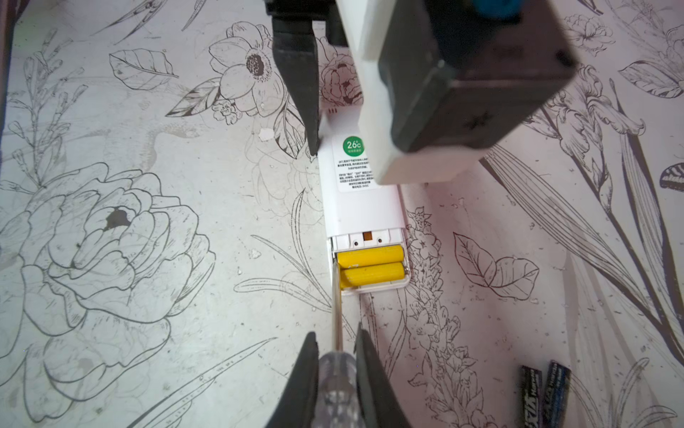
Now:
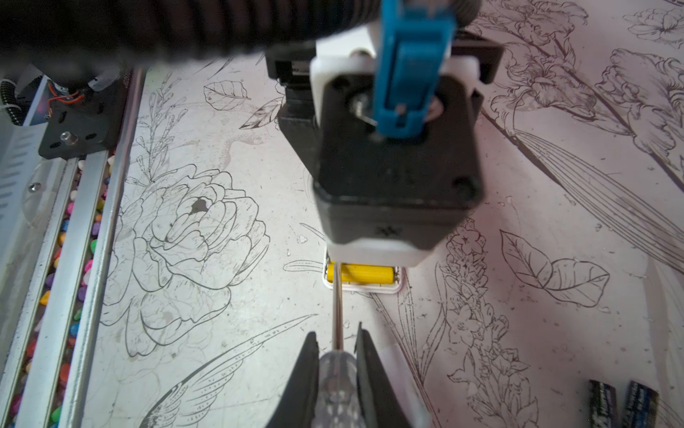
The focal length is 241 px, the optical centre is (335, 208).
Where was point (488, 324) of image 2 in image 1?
[443, 326]
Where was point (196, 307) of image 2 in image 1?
[125, 348]
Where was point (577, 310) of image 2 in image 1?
[514, 304]
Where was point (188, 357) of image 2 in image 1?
[120, 410]
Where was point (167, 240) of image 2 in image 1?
[74, 266]
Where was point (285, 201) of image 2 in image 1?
[232, 209]
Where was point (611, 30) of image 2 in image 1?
hidden
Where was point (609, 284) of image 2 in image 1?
[538, 278]
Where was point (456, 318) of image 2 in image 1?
[415, 324]
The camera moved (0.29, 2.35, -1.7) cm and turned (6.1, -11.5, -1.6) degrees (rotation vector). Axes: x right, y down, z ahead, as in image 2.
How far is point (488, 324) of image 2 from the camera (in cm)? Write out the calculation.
In image 1: (443, 326)
Lens distortion: small, but non-square pixels can throw off triangulation
Estimated depth: about 15.1 cm
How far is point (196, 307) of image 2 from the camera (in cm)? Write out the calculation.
In image 1: (125, 348)
Lens distortion: small, but non-square pixels can throw off triangulation
Estimated depth: about 17.1 cm
